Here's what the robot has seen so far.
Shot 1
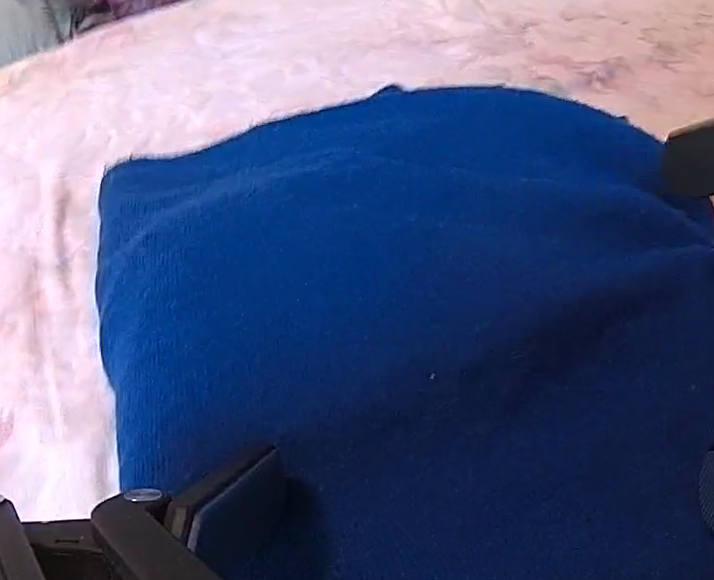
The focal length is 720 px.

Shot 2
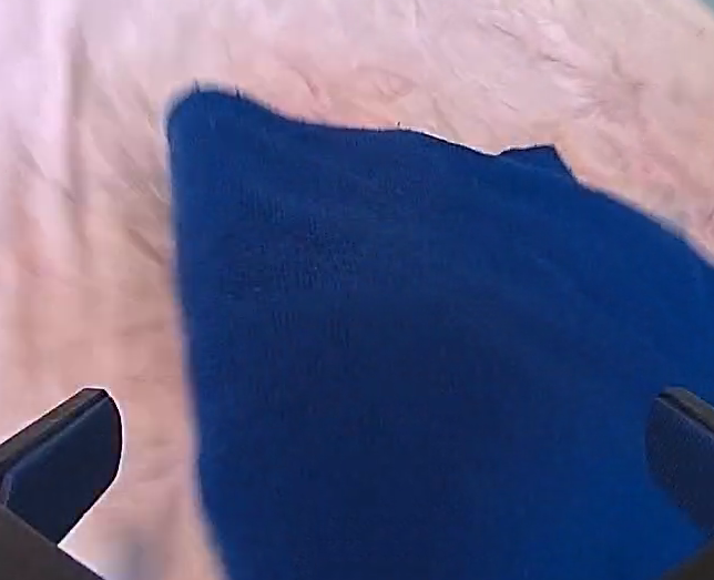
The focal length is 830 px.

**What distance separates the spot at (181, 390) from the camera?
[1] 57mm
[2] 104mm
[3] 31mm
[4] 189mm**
[4] 189mm

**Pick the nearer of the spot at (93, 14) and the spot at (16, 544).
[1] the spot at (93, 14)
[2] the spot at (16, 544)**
[2] the spot at (16, 544)

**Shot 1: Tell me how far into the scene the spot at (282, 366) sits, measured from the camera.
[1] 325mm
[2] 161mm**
[2] 161mm

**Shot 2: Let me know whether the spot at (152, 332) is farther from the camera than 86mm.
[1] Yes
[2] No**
[1] Yes

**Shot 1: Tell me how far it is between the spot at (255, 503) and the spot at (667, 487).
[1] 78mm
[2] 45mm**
[1] 78mm

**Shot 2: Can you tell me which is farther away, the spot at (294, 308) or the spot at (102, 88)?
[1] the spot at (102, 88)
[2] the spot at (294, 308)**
[1] the spot at (102, 88)

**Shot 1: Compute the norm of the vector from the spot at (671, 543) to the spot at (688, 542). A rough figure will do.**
3mm

